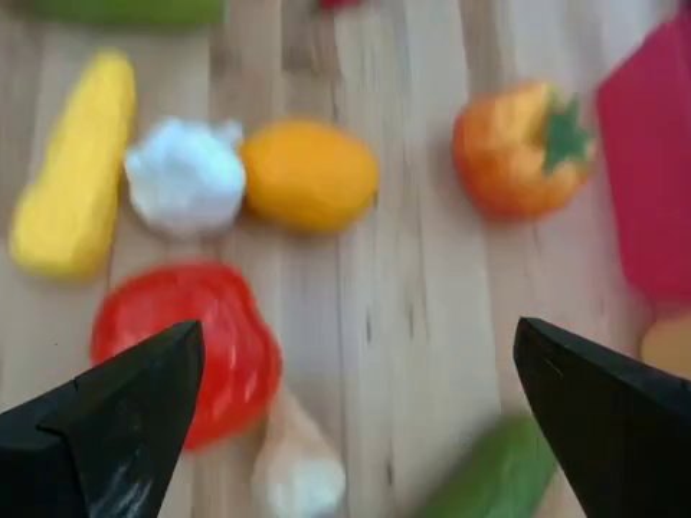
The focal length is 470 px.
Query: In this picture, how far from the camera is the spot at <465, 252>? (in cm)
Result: 29.6
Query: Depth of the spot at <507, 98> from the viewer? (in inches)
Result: 10.2
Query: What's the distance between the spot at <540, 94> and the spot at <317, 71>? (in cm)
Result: 13.1
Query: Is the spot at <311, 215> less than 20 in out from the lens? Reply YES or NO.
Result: YES
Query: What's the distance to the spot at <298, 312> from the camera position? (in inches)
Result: 10.0
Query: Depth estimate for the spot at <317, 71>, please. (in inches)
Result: 11.5
